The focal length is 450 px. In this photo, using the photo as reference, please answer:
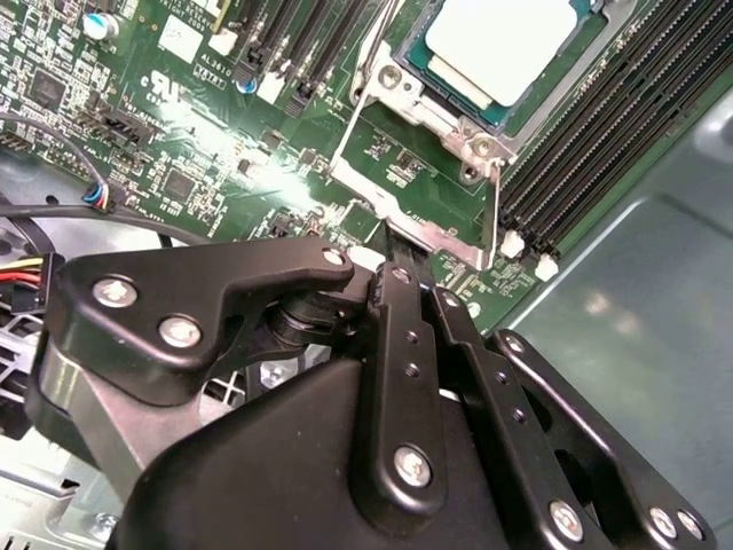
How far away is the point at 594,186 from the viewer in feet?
0.64

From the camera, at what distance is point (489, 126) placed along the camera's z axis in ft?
0.59

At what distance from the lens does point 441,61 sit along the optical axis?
0.541 feet

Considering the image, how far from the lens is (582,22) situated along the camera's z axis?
162 millimetres

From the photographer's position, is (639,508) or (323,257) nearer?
(639,508)

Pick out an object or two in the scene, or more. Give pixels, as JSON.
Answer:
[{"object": "thin silver hinged cpu cover", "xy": [409, 222]}]

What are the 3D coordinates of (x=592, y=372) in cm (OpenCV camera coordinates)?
(8.6, 3.8, 16.9)

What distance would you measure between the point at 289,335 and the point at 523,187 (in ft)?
0.43

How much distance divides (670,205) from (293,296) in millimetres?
157

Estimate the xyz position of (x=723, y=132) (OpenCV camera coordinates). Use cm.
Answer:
(14.0, -5.5, 17.6)

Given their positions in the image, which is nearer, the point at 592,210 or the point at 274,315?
the point at 274,315

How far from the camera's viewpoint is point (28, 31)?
0.542ft

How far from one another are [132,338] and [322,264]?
0.169 ft

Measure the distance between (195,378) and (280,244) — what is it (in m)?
0.05

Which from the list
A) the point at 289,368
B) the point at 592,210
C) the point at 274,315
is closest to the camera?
the point at 274,315

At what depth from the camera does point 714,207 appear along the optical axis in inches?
6.25

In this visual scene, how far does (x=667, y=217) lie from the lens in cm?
17.5

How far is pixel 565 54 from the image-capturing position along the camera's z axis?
0.17 meters
